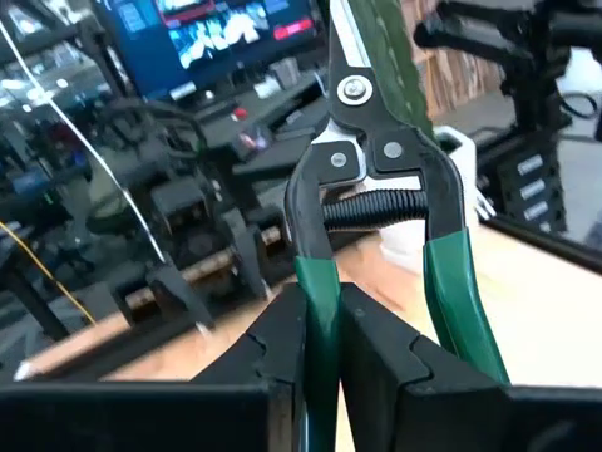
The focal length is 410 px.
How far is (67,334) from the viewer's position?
2.113 metres

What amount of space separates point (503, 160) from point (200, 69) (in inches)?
33.26

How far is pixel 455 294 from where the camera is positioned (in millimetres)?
106

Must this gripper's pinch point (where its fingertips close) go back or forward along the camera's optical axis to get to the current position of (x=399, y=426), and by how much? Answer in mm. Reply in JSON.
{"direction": "back", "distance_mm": 51}

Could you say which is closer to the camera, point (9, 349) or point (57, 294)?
point (57, 294)

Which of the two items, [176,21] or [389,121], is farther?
[176,21]

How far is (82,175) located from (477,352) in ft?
11.875

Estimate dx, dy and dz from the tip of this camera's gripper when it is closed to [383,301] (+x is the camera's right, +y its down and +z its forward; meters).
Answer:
(0.098, 0.075, 0.402)

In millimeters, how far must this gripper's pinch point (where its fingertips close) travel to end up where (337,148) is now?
43

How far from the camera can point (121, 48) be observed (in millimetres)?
1046

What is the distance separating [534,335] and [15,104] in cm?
366.4

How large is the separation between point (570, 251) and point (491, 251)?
83 millimetres

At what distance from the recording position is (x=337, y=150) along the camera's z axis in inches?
4.54

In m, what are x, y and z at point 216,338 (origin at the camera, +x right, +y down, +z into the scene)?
(-0.121, 0.160, 0.570)

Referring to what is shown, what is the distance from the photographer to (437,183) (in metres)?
0.112

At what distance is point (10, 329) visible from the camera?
9.764 ft

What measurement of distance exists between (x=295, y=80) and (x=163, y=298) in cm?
119.2

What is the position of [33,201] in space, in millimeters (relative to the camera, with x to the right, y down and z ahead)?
(-2133, -195, 3100)

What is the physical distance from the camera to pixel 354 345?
81 millimetres

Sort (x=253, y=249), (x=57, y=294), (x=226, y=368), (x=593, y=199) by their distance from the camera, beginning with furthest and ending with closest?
(x=57, y=294)
(x=593, y=199)
(x=253, y=249)
(x=226, y=368)

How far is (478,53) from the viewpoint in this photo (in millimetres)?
768

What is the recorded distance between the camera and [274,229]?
0.434m

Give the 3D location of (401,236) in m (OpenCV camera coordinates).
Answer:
(0.126, 0.013, 0.515)

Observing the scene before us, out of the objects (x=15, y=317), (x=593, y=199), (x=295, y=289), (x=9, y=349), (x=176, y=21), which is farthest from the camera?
(x=15, y=317)

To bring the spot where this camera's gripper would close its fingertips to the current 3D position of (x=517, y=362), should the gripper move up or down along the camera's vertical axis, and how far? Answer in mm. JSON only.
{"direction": "down", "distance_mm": 104}

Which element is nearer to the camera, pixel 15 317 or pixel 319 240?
pixel 319 240

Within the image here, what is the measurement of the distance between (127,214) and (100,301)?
70.1cm
